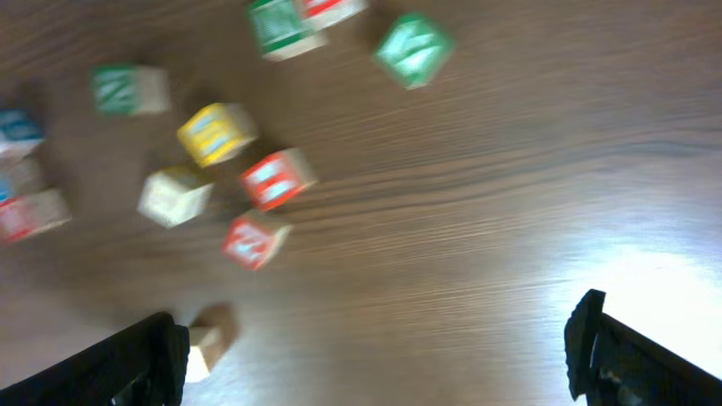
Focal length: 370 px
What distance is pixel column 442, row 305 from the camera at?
About 278 millimetres.
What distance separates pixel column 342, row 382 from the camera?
Approximately 312 millimetres.
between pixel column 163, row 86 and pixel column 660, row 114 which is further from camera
Pixel column 163, row 86.
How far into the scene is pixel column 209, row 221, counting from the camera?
Depth: 297 millimetres.
